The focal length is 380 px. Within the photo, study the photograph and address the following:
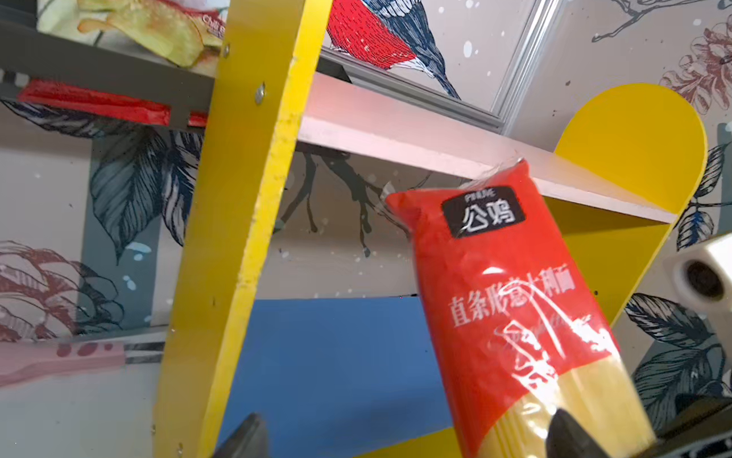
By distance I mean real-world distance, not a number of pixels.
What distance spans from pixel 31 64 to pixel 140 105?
7.1 centimetres

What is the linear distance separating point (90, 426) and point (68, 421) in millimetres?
22

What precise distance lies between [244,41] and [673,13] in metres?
0.64

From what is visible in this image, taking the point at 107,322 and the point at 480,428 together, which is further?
the point at 107,322

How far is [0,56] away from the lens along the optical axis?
28.6 cm

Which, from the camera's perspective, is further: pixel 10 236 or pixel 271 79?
pixel 10 236

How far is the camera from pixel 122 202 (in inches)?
21.14

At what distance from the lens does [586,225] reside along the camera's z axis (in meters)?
0.53

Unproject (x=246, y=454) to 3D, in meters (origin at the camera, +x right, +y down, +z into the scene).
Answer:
(-0.025, 0.044, 0.087)

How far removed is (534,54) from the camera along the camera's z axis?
28.06 inches

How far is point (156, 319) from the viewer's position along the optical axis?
2.068 feet

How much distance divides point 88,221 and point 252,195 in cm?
42.7

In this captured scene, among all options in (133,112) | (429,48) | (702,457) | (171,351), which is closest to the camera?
(702,457)

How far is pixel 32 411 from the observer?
0.46 meters

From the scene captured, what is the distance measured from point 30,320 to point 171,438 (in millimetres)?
321

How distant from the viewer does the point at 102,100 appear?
13.25 inches

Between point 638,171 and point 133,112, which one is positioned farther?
point 638,171

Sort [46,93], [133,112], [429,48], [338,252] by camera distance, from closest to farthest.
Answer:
[46,93] < [133,112] < [429,48] < [338,252]

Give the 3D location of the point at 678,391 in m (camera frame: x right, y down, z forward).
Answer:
(0.458, 0.222, 0.529)

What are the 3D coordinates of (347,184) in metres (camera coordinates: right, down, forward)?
(-0.029, -0.077, 0.704)

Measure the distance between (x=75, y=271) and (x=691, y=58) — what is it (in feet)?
2.95

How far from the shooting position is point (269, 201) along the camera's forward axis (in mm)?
207

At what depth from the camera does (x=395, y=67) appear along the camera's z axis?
63.0cm
